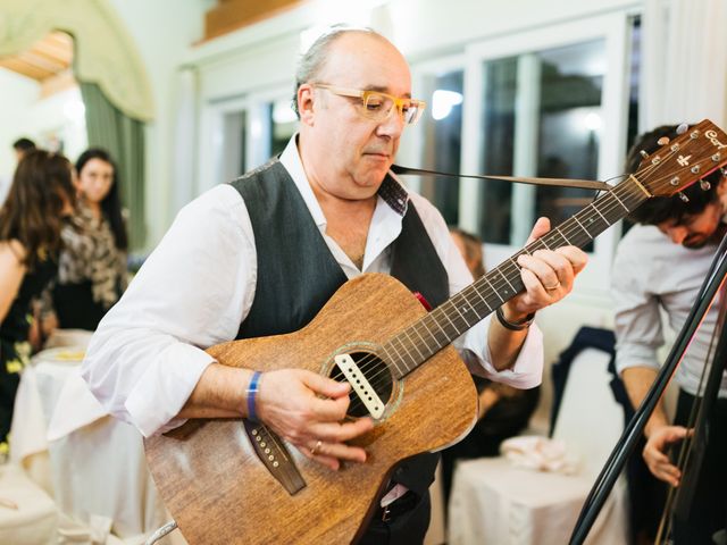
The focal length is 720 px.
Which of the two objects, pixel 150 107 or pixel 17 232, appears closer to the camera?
pixel 17 232

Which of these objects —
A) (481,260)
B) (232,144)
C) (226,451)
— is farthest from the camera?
(232,144)

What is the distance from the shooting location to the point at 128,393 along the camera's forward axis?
1.24 meters

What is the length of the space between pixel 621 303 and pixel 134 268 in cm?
488

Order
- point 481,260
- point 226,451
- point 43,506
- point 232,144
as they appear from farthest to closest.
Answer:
1. point 232,144
2. point 481,260
3. point 43,506
4. point 226,451

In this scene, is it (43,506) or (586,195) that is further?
(586,195)

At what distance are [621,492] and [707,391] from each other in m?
1.35

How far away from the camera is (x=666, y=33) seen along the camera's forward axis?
292 cm

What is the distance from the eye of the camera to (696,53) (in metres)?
2.71

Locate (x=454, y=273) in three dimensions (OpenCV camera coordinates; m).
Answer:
(0.20, 0.00, 1.57)

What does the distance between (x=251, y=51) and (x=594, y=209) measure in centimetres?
528

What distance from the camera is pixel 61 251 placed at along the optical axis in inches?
137

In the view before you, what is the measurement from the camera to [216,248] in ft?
4.22

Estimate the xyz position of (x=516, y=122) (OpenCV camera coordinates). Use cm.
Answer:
(84, -83, 395)

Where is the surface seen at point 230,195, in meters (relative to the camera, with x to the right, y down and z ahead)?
(-0.25, -0.14, 1.33)

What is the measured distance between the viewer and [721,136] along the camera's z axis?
4.24ft

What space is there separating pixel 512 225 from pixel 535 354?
8.79 feet

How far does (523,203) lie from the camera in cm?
396

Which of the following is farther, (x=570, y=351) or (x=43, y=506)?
(x=570, y=351)

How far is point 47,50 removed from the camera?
19.8 ft

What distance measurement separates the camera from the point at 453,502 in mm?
2795

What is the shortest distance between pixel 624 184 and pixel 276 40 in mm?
4909

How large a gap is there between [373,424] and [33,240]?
2.14 m
